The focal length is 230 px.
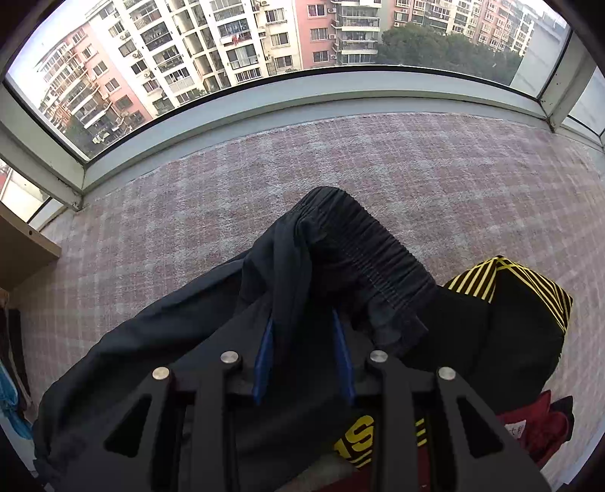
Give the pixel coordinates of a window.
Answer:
[279, 39]

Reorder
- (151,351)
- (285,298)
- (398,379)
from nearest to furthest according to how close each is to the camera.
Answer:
(398,379) → (285,298) → (151,351)

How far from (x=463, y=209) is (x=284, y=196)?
19.2 centimetres

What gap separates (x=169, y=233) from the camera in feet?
0.747

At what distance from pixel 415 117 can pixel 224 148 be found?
25.4 cm

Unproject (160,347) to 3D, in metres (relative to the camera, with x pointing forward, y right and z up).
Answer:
(0.156, -0.118, -0.080)

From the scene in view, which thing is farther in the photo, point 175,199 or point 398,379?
point 175,199

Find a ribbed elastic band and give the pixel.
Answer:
[378,250]

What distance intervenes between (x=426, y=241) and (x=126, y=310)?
328mm

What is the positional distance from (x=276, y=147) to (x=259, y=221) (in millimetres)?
94

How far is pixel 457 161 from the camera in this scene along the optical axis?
0.224 metres

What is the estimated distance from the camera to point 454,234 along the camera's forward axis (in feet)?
0.652

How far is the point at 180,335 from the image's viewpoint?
155 millimetres

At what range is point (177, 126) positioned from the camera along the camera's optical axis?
0.282 m

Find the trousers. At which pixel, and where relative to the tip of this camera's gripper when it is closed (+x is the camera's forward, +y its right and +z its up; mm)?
[189, 341], offset (26, -89, -33)

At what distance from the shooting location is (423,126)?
24.3 centimetres

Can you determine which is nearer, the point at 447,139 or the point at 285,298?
the point at 285,298

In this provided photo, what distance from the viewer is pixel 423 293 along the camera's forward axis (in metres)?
0.102

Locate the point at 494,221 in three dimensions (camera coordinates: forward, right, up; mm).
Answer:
(198, 217, 33)

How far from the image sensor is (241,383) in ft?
0.199
